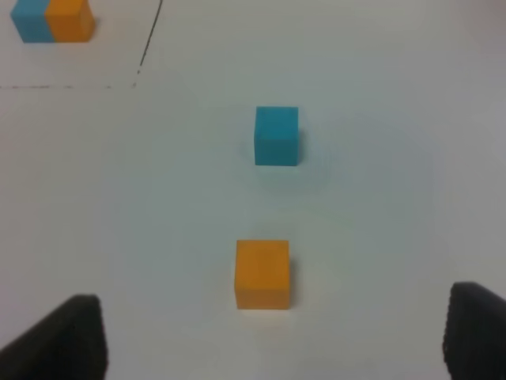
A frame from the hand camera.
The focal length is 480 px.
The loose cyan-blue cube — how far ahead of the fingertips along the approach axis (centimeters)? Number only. 27.5
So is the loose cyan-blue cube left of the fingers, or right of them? right
